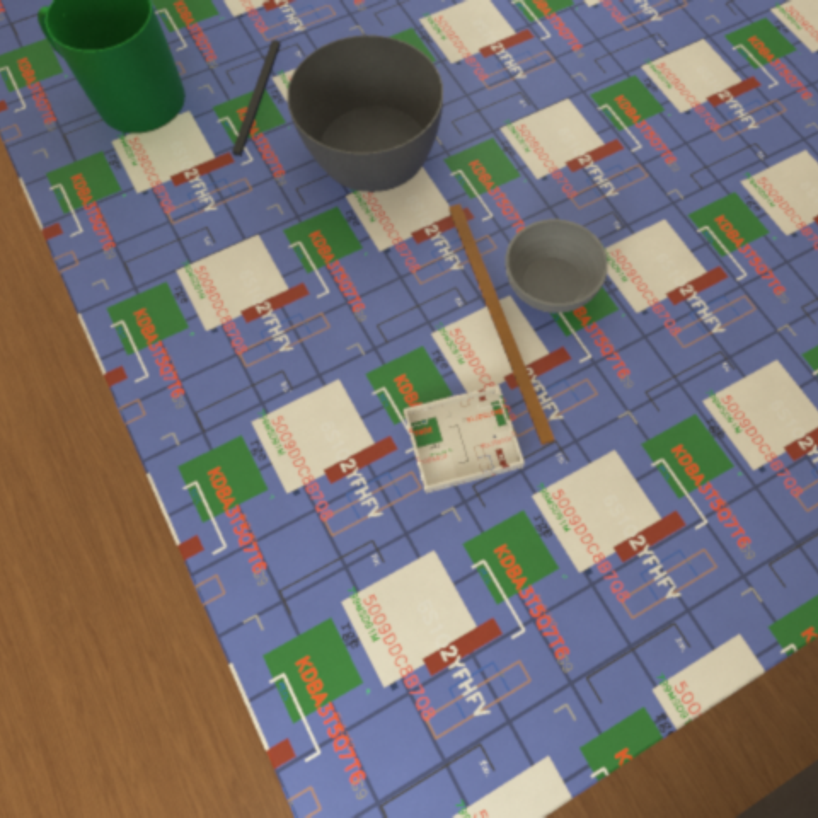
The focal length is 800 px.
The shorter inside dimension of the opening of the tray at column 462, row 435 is 73mm.
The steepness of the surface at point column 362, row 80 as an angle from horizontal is 74°.
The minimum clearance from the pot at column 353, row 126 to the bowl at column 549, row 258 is 127mm.
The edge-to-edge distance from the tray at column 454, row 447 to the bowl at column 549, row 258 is 82mm.
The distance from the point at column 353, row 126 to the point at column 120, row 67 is 229mm.
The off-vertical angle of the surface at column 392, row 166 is 11°.
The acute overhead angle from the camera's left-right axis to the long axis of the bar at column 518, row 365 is 73°.
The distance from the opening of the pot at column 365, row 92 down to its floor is 76mm.
